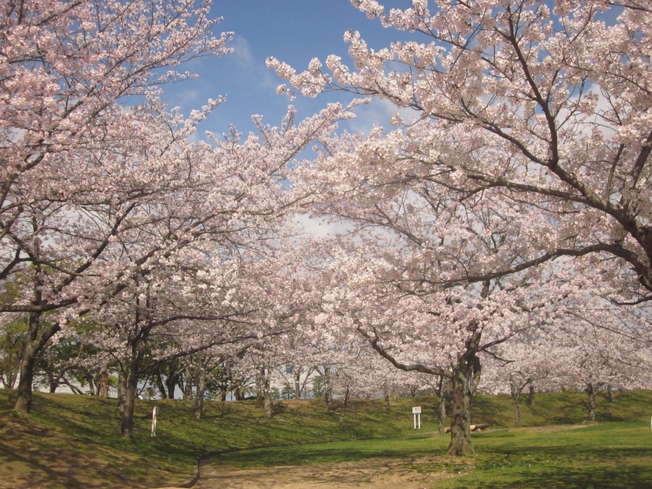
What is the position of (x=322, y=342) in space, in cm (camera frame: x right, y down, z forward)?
(-13, 355, 1870)

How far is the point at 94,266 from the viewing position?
13414 millimetres

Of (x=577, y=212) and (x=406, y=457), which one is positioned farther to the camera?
(x=406, y=457)

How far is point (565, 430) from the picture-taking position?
126ft

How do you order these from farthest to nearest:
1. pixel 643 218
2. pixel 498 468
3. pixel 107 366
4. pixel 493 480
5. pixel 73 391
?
pixel 73 391 → pixel 107 366 → pixel 498 468 → pixel 493 480 → pixel 643 218

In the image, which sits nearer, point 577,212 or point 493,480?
point 577,212

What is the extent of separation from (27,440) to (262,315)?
744 cm

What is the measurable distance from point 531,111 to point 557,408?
57.2m

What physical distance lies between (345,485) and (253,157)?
380 inches

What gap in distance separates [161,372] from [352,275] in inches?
2051

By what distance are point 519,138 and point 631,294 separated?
14.6 feet

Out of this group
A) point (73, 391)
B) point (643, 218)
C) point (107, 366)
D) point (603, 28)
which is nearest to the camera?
point (603, 28)

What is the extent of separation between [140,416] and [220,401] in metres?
15.1

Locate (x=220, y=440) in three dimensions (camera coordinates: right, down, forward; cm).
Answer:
(-610, 1139, 2980)

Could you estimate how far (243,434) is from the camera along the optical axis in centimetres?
3378

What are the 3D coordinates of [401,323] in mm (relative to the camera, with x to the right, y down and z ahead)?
(2431, 2543, 16484)

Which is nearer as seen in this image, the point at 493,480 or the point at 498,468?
the point at 493,480

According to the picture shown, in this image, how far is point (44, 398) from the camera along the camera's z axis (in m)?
26.1

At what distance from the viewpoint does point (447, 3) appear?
6.82 meters

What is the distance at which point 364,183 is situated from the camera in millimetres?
9055

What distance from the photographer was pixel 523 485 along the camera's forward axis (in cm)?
1254

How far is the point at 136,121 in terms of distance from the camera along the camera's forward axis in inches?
462

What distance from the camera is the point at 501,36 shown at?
6957 mm
